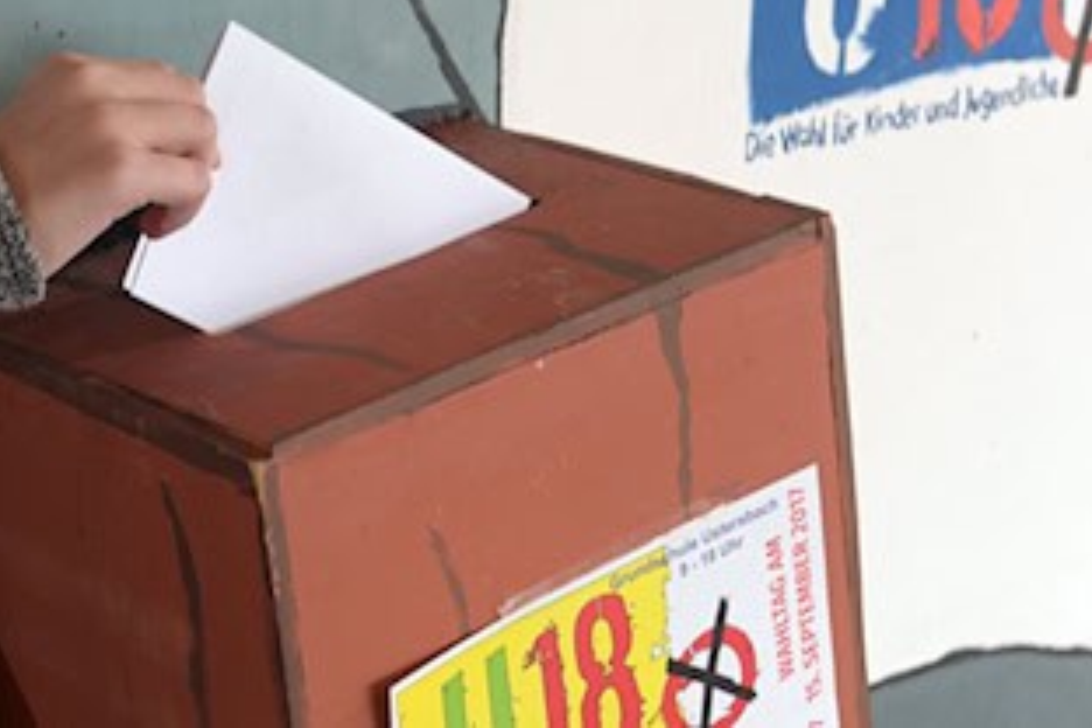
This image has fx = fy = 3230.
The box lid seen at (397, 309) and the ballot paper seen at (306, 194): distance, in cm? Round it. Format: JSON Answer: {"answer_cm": 7}
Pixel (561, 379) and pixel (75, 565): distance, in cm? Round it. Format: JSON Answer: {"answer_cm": 22}
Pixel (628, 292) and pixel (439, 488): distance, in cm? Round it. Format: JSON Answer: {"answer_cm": 12}
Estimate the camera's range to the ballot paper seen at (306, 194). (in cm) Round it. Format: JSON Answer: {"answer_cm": 140}
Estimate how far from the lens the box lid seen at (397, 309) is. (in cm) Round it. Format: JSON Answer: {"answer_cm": 136}
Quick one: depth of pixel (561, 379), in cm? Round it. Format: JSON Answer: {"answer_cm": 134}
